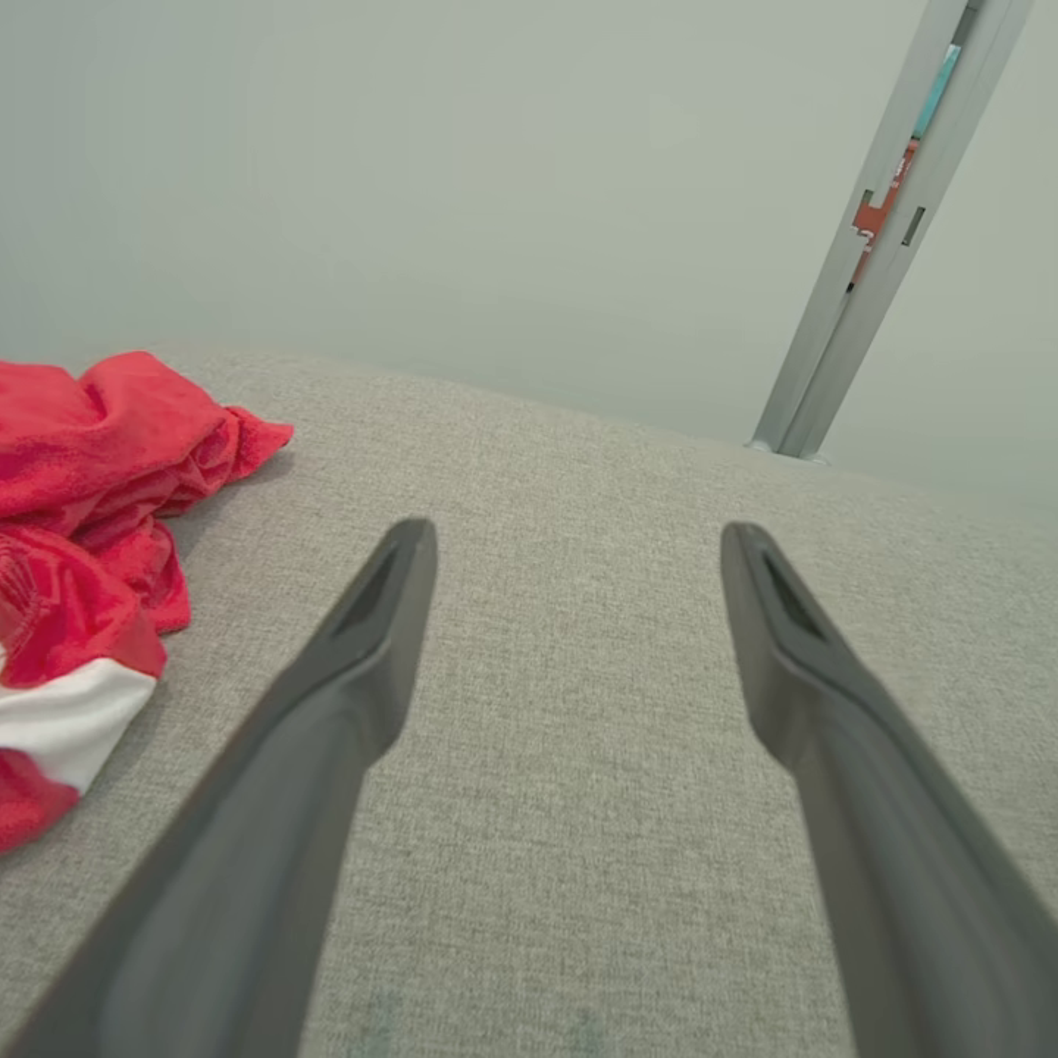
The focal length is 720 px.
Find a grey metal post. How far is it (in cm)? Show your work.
Location: (889, 221)
Edge pixels: (850, 203), (925, 237)
Size in the image = sqrt((925 - 850)^2 + (237 - 203)^2) = 82 px
Physical size: about 7.7 cm
Depth = focal length * physical size / size in the image = 720 * 7.7 / 82 = 67.6 cm
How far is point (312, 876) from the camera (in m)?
0.067
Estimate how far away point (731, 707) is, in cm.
25.0
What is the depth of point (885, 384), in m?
0.723
